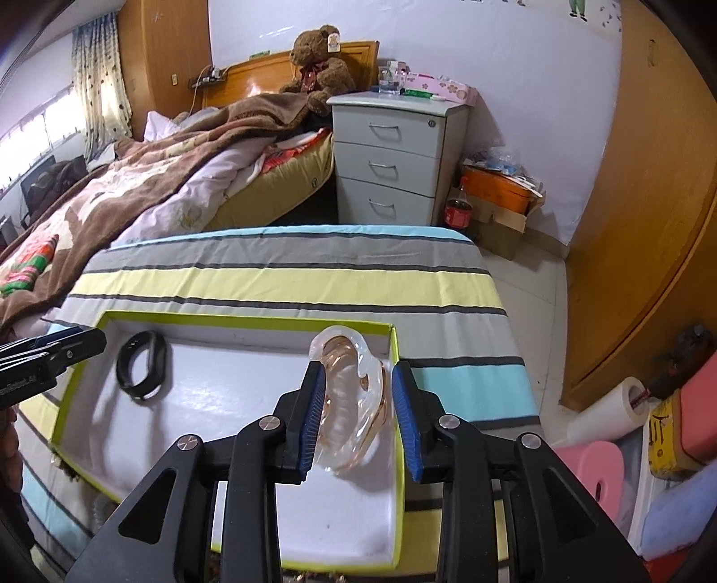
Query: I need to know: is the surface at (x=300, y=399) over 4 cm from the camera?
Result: Yep.
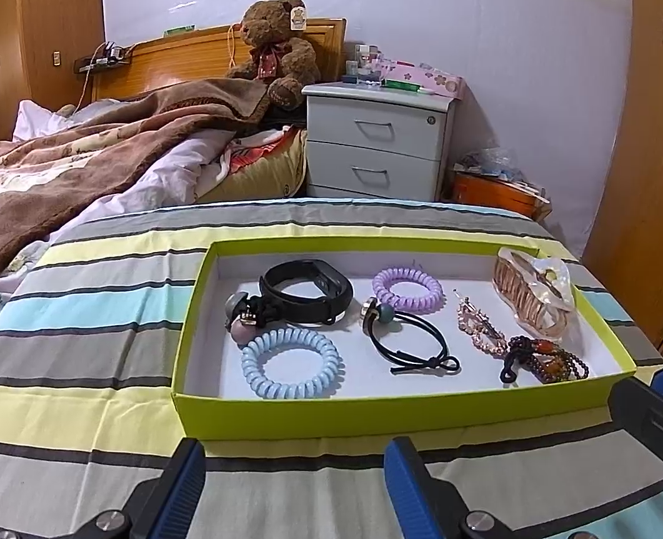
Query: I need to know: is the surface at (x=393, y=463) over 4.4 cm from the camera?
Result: Yep.
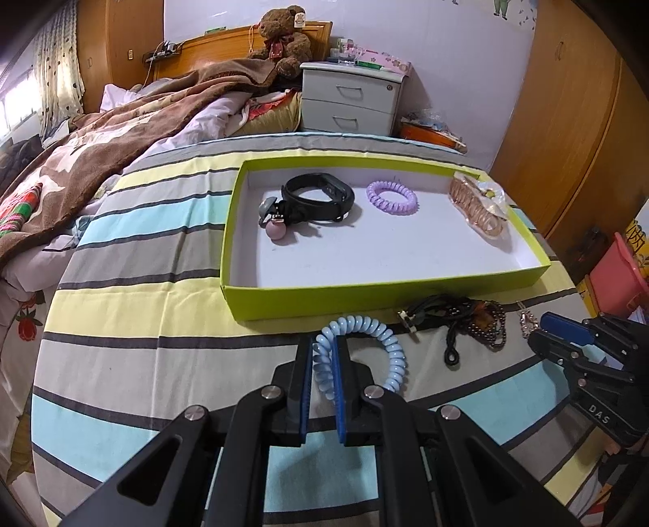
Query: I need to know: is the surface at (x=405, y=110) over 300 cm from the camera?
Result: Nope.
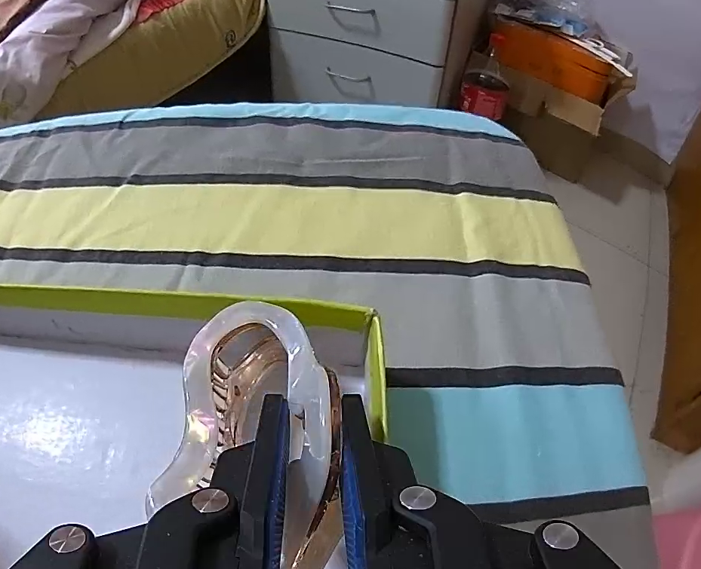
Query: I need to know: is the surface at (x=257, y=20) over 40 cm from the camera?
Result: Yep.
